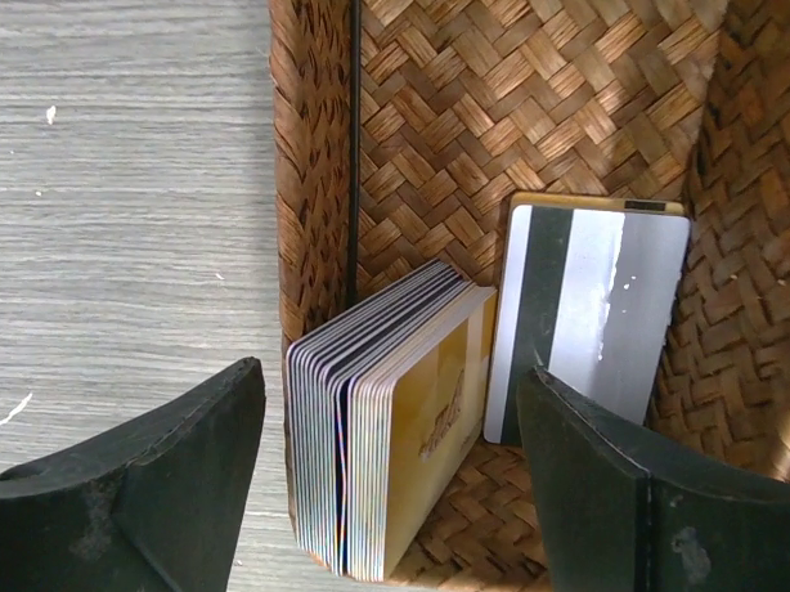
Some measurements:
Question: Give the straight-line distance between the wicker basket at (508, 95) and the tool tip. In mm, please.
Answer: around 92 mm

